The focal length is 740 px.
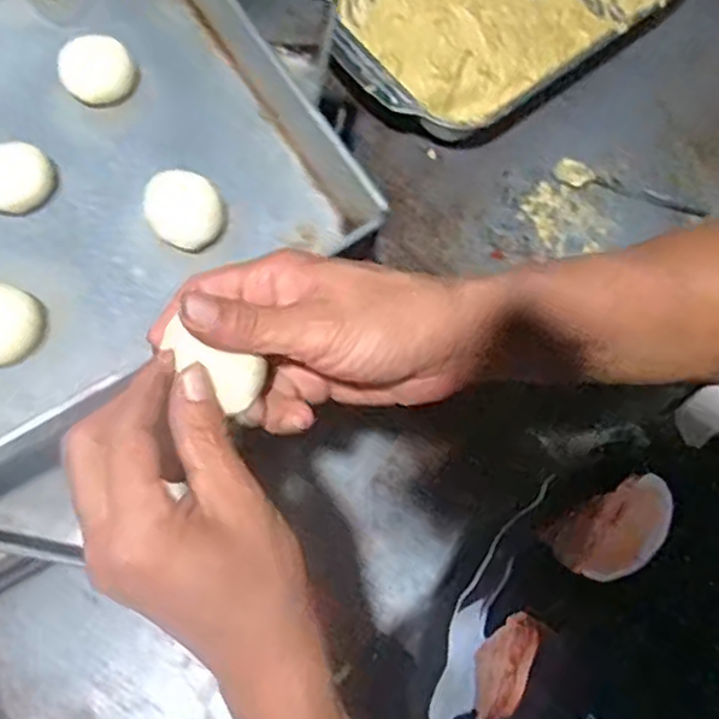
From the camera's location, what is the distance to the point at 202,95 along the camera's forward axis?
537 millimetres

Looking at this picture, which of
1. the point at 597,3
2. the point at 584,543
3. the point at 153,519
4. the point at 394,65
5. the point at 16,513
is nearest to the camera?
the point at 153,519

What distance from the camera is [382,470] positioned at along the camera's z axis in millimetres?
698

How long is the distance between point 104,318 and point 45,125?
0.162 metres

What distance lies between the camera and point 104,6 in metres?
0.553

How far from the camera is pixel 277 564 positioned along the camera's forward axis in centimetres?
29.4

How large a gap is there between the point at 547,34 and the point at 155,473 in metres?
0.764

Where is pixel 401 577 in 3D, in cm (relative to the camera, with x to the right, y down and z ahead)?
(3.4, 19.1, 66.8)

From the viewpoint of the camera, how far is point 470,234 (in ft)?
2.565

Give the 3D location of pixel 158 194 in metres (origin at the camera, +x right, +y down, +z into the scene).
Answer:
(-0.135, -0.111, 0.481)

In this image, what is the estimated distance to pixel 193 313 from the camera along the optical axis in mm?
301

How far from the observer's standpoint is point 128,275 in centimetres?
48.7

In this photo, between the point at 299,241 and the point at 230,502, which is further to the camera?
the point at 299,241

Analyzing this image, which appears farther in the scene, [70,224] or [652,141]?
[652,141]

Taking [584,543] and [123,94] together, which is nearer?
[584,543]

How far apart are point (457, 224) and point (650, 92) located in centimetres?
27.8

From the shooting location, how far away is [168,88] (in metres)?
0.535

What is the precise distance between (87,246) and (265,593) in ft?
1.002

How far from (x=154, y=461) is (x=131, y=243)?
248 mm

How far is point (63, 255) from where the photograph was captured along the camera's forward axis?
492 mm

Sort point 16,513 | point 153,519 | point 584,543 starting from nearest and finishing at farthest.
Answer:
point 153,519, point 584,543, point 16,513

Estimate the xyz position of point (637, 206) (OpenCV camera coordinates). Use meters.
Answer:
(0.296, -0.168, 0.825)

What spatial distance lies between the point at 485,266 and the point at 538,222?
86mm
